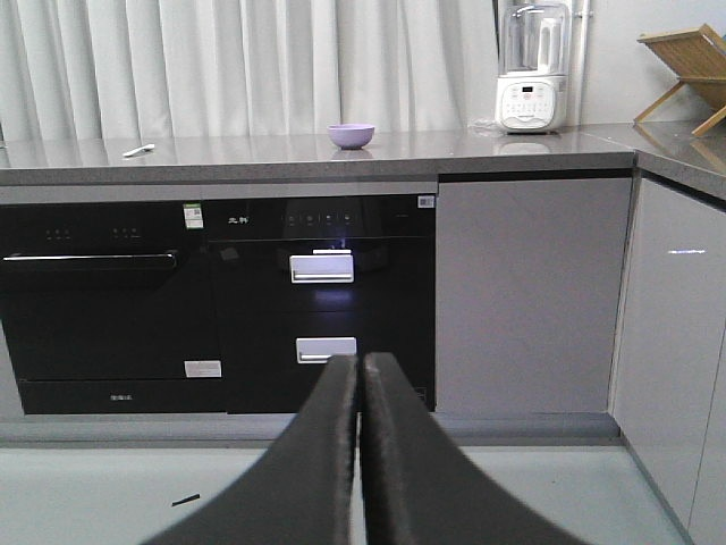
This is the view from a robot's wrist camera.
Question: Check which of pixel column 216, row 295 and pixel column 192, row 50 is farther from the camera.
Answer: Pixel column 192, row 50 is further.

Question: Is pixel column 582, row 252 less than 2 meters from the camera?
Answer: Yes.

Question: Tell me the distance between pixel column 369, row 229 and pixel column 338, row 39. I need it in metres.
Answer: Straight line: 0.80 meters.

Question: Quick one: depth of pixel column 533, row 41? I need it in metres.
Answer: About 1.69 meters from the camera.

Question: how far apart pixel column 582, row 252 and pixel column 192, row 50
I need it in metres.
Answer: ~1.40 meters

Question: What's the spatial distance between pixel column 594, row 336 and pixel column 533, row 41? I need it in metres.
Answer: Just about 0.88 meters.

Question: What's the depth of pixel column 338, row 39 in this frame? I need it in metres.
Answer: Its depth is about 1.87 meters.

